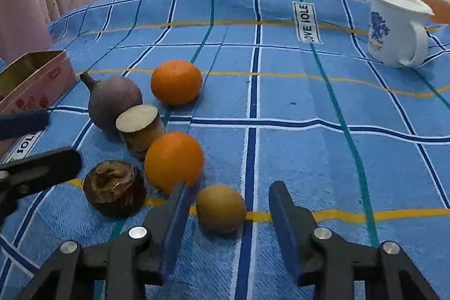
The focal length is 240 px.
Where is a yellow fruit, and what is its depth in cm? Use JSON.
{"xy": [220, 208], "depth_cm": 11.6}
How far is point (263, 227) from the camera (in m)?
0.124
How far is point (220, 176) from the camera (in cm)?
15.5
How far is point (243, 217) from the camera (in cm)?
12.0
